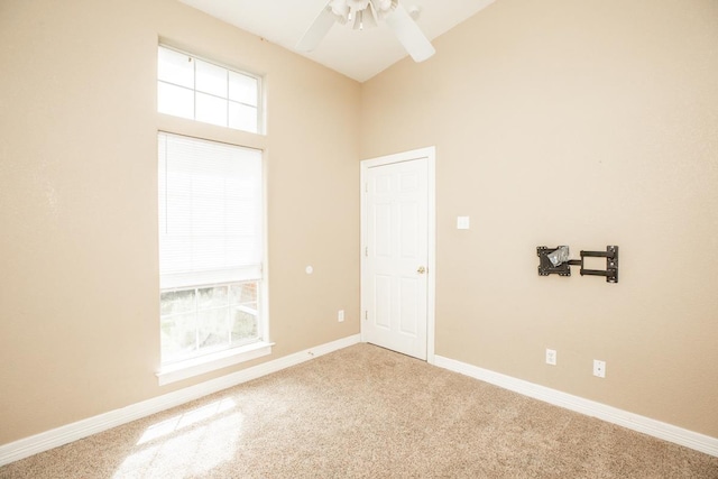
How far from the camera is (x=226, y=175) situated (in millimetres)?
2811

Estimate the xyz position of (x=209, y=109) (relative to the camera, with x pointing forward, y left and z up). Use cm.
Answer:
(273, 123, 107)

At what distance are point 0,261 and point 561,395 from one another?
3.77 metres

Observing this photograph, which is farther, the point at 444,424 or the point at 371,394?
the point at 371,394

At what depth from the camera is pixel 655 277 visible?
2.16 meters

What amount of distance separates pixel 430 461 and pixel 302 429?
0.84 metres

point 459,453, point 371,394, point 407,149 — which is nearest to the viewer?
point 459,453

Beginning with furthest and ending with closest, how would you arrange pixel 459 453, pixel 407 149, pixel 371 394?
pixel 407 149 → pixel 371 394 → pixel 459 453

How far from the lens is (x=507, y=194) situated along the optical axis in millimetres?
2807

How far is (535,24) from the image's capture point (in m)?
2.64

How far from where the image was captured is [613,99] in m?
2.29

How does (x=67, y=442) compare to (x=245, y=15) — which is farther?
(x=245, y=15)

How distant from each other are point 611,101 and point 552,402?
2233 millimetres

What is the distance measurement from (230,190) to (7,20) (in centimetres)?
154

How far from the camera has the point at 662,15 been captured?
6.91 feet

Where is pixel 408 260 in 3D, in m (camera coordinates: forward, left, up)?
(3.49, -0.52, -0.22)

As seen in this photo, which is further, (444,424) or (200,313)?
(200,313)

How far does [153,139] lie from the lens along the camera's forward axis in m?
2.39

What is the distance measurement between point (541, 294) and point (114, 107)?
3.38m

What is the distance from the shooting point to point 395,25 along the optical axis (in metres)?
1.72

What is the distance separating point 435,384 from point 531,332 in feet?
2.95

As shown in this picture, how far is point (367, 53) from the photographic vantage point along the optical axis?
3357 mm

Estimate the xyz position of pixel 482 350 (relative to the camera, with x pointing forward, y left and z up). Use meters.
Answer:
(2.98, -1.11, -0.99)
